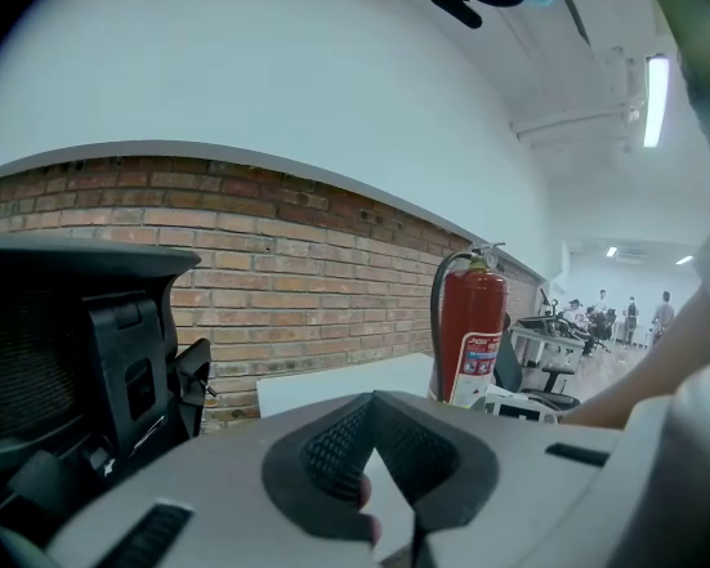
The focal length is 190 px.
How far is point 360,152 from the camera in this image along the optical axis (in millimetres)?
578

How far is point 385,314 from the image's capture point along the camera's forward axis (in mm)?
860

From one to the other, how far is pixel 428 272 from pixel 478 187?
60.8 cm

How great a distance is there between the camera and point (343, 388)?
610 millimetres

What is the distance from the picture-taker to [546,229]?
1.98m

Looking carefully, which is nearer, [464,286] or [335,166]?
[464,286]

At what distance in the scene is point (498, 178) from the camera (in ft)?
3.56

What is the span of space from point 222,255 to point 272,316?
0.822 ft

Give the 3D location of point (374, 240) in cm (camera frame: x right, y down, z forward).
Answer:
(7.9, -18.5, 80.4)

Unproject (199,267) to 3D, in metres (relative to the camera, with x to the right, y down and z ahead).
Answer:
(-0.471, -0.056, 0.510)

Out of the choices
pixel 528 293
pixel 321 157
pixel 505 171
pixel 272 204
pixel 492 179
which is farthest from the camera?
pixel 528 293

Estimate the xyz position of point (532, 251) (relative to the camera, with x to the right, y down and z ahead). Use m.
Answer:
(1.877, -0.378, 1.594)

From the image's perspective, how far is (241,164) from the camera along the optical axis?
53.8cm

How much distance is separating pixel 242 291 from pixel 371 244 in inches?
20.24

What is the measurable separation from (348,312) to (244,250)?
43.5cm

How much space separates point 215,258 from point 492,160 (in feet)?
5.45

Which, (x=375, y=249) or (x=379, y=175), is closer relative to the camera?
(x=379, y=175)

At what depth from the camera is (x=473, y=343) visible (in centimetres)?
30.1

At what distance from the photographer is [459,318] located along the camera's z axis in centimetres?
32.2

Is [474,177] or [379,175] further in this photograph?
[474,177]

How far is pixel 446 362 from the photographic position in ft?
1.10

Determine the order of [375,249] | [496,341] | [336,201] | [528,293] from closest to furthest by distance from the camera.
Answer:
[496,341] → [336,201] → [375,249] → [528,293]

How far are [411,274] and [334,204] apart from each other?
487 mm
